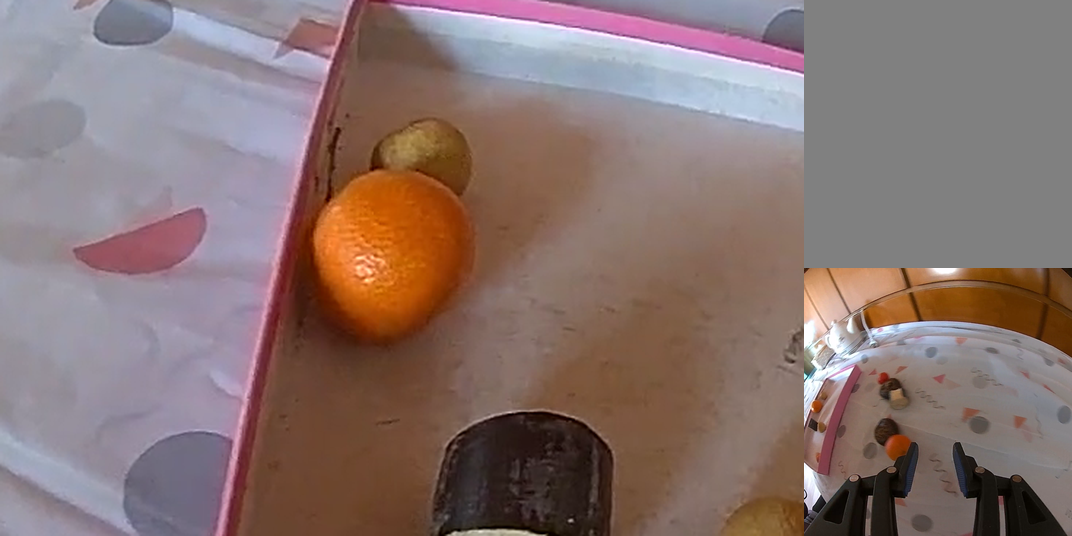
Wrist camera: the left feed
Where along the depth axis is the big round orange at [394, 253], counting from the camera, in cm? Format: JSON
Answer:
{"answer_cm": 19.7}
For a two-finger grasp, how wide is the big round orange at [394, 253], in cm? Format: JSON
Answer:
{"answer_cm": 3.9}
